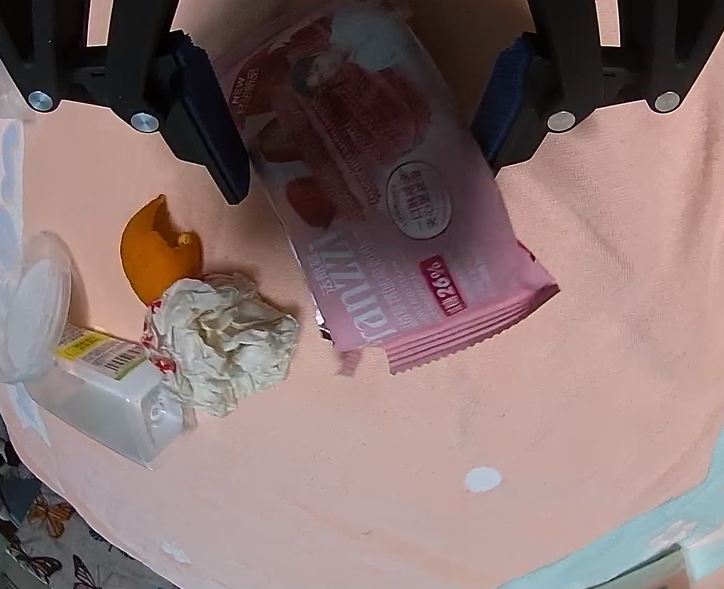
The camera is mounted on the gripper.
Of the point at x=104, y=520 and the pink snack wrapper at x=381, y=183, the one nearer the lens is the pink snack wrapper at x=381, y=183.
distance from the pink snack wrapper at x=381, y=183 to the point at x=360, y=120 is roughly 1.8 cm
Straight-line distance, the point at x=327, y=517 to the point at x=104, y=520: 37.2 cm.
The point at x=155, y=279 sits 14.0 cm from the camera.
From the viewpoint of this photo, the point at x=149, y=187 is 15.3 cm away.
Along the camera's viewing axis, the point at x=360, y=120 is 9.6 cm out.
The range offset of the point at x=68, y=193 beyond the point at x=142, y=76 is 11.4 cm.
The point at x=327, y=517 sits 21.1 cm from the camera.
